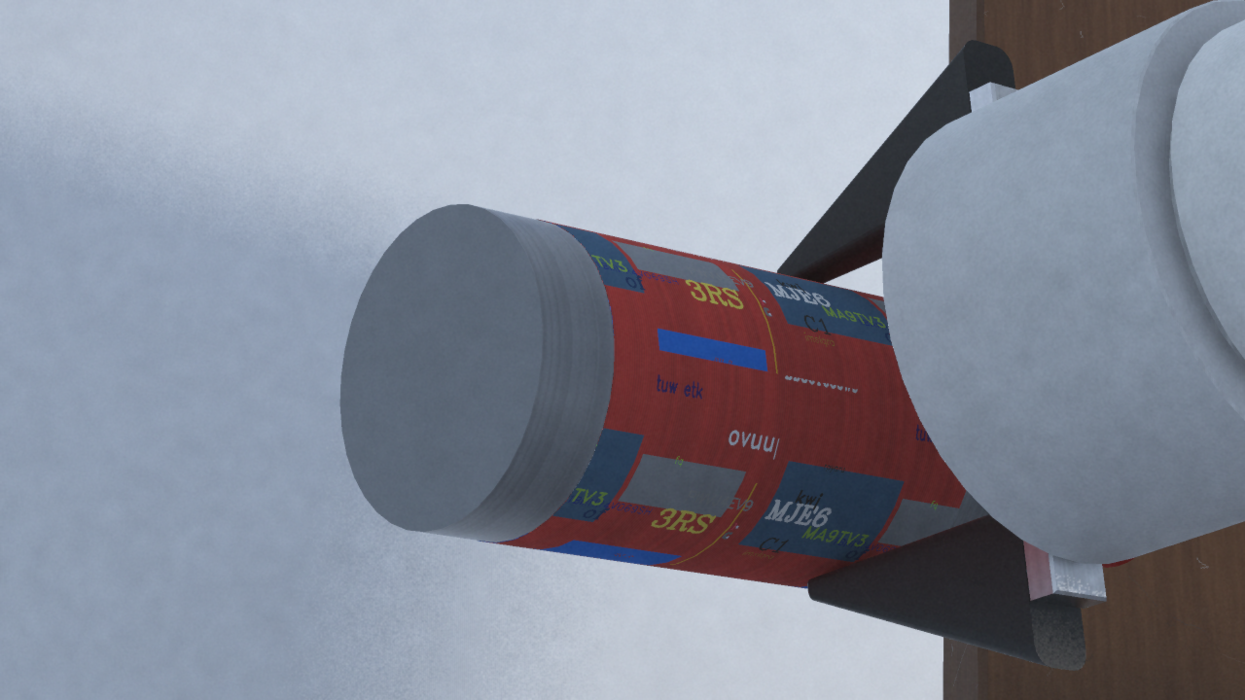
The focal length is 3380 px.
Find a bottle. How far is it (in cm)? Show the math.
Pixel: (633, 404)
Endpoints: (646, 565), (693, 255)
Span in the image = √((693 − 646)² + (565 − 255)²) = 314 px
Actual span ≈ 5.3 cm
Distance from the camera = focal length × actual span ÷ span in the image = 3380 × 5.3 ÷ 314 = 57.1 cm
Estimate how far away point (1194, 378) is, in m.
0.503
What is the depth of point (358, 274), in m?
1.921
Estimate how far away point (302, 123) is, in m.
2.006
